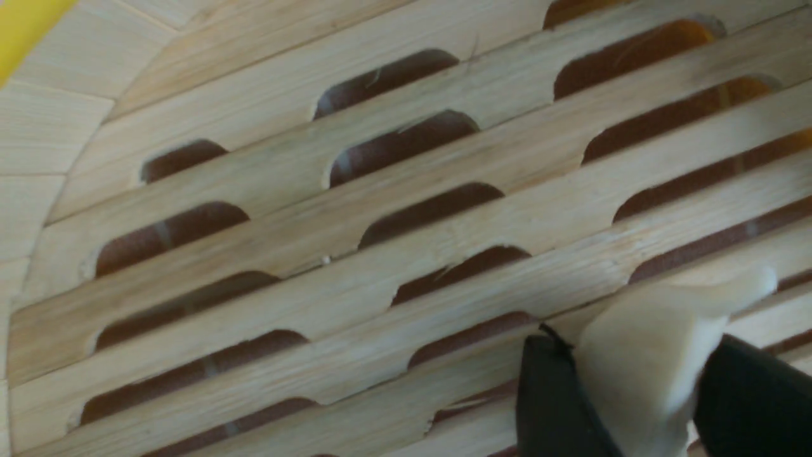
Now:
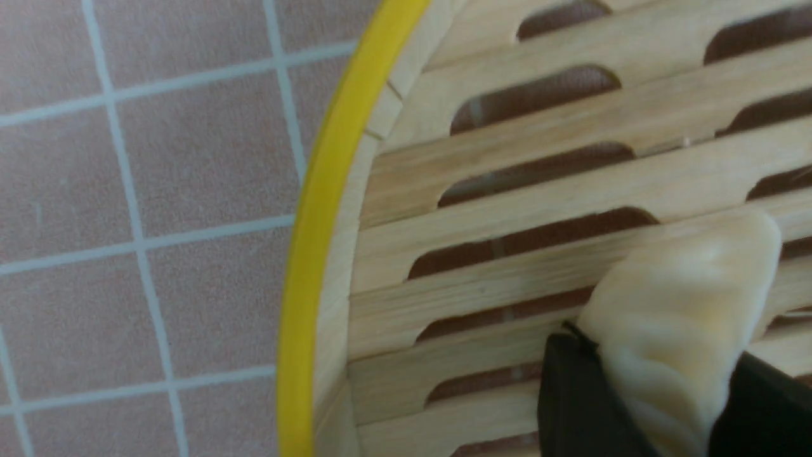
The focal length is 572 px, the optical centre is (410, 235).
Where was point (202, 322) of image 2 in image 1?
out of view
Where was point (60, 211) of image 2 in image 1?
out of view
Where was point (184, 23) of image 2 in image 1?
out of view
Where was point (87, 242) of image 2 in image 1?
out of view
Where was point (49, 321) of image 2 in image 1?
out of view
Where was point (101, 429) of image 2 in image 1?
out of view
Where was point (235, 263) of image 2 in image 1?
out of view
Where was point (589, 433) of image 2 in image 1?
on the gripper
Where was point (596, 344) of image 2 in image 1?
on the gripper
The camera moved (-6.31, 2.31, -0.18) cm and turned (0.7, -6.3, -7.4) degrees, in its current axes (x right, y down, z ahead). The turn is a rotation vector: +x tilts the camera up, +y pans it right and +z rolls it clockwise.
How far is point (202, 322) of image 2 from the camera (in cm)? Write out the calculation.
Match in image 1: out of view, so can't triangulate
Depth ~ 16.1 cm
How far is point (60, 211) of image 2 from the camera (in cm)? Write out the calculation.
Match in image 1: out of view, so can't triangulate
Depth ~ 16.4 cm
